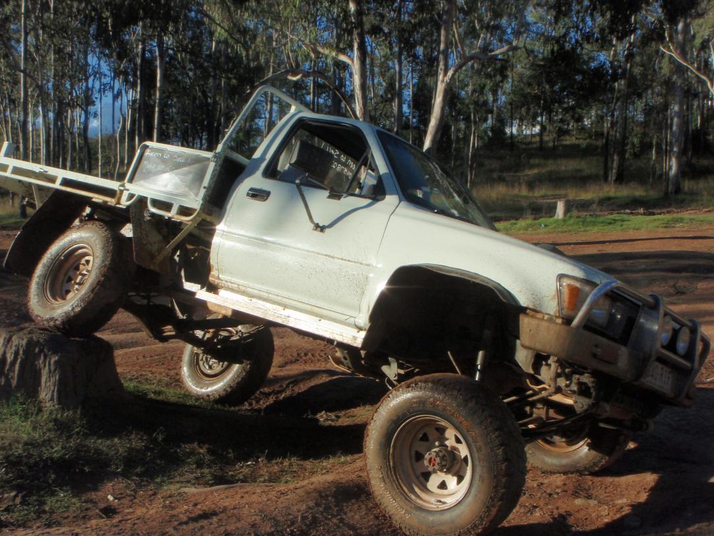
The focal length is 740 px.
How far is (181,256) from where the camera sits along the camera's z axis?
18.8 feet

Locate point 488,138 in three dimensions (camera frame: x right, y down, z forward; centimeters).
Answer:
(955, -939, 5391)

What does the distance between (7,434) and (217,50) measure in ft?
101

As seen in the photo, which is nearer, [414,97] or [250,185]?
[250,185]

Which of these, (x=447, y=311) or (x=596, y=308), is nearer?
(x=596, y=308)

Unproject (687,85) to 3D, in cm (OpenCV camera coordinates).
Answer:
(1662, -918, 3726)

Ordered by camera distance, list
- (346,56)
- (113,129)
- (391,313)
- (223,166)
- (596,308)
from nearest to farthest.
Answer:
1. (596,308)
2. (391,313)
3. (223,166)
4. (346,56)
5. (113,129)

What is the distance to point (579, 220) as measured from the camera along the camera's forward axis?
788 inches

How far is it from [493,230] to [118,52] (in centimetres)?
3103

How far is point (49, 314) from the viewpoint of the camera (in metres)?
5.68

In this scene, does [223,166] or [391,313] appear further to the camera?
[223,166]

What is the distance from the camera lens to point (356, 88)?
1536 cm

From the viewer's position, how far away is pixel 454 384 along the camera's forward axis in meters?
3.89

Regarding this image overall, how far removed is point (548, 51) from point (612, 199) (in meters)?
8.66

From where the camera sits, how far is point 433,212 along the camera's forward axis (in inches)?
182

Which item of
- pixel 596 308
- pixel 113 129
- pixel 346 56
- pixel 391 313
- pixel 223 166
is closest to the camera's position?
pixel 596 308

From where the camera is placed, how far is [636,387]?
4.36 m

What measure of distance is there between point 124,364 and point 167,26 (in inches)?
406

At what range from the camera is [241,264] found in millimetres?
5148

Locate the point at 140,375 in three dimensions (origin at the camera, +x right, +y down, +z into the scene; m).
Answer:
(-2.27, 1.14, 7.86)

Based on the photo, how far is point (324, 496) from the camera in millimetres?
4415

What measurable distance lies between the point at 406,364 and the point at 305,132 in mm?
1854

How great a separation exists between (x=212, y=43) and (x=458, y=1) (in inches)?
619
